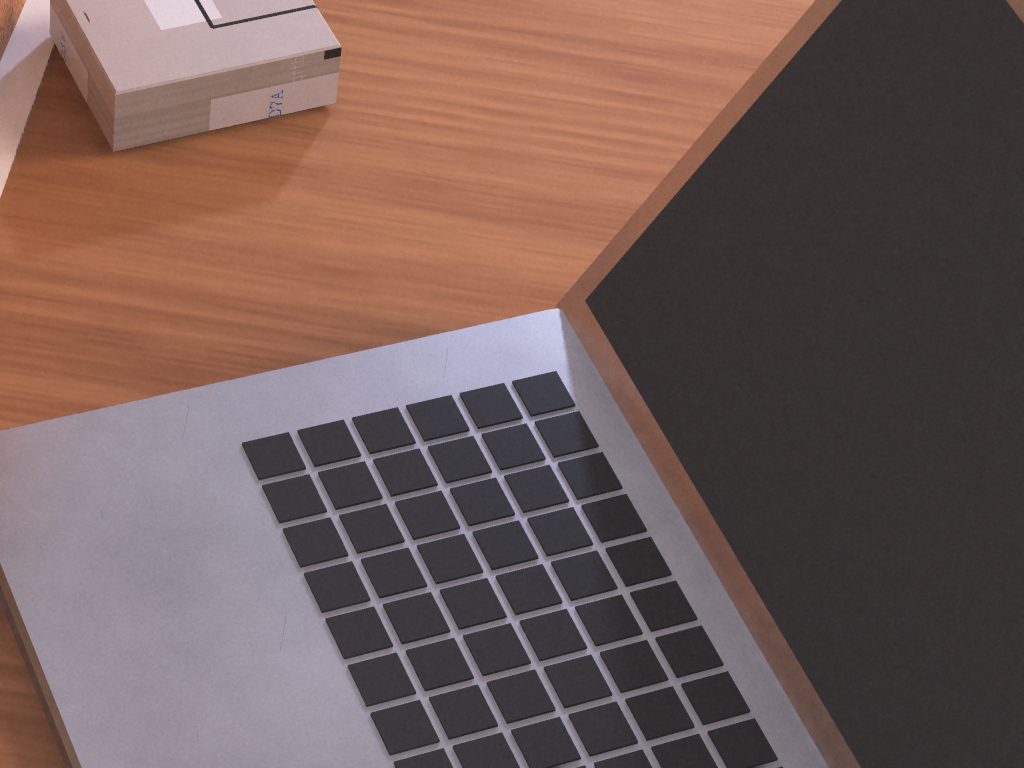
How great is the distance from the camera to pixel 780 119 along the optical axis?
101.7 cm

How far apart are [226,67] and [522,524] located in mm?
216

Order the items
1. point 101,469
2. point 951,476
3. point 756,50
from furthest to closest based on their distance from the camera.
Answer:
point 756,50 > point 101,469 > point 951,476

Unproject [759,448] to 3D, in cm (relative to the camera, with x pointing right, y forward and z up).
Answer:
(7.8, 99.6, -2.0)

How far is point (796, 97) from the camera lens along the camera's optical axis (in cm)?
101.4

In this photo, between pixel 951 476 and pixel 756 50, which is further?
pixel 756 50

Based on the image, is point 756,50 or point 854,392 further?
point 756,50

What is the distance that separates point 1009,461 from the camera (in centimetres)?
92.5

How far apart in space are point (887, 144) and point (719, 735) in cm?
19.1

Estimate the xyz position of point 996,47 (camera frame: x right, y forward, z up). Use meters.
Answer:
(0.147, 0.959, 0.102)

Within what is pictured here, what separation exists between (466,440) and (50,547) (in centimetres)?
14.1

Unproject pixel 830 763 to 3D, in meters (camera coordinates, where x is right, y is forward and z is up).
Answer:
(0.096, 0.952, -0.114)

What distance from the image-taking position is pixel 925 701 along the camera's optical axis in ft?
3.052

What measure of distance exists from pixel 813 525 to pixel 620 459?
82mm

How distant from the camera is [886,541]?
37.50 inches

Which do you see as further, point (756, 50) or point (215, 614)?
point (756, 50)

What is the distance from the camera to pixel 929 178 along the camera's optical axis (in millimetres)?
968

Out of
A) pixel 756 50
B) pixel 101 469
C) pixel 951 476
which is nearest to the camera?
pixel 951 476

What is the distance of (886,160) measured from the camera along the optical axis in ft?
3.221

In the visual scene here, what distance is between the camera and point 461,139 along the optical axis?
114.5 centimetres

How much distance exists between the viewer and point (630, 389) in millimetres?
1043

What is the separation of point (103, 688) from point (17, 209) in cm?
22.1

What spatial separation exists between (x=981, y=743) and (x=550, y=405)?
202mm
